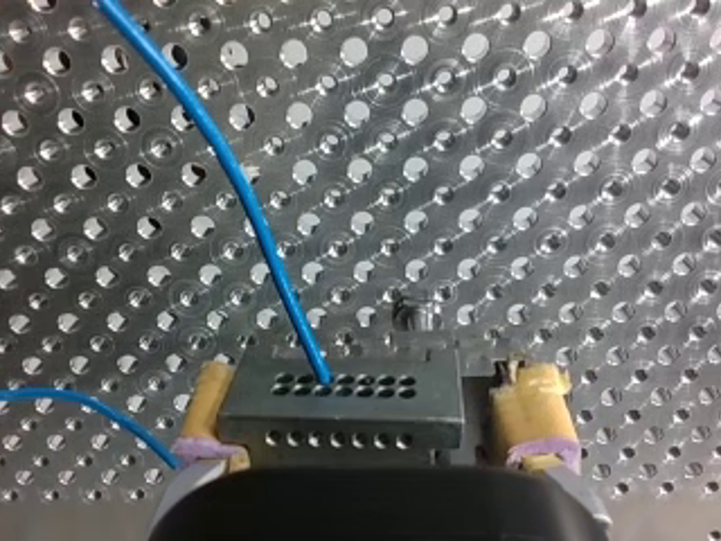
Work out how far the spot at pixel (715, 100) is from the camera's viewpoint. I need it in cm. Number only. 23.0
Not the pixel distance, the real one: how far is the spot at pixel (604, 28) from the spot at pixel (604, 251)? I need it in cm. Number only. 7.9
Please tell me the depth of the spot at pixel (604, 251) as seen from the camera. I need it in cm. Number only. 25.4
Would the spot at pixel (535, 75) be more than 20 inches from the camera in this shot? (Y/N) N
